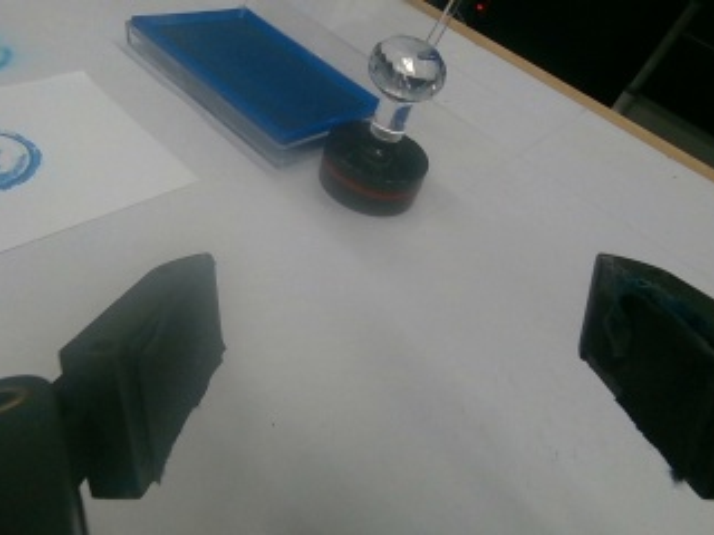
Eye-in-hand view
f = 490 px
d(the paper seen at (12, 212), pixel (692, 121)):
176.2 centimeters
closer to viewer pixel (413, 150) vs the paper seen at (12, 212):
the paper seen at (12, 212)
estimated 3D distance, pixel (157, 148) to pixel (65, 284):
8.9 centimeters
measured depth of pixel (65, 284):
16.8 centimeters
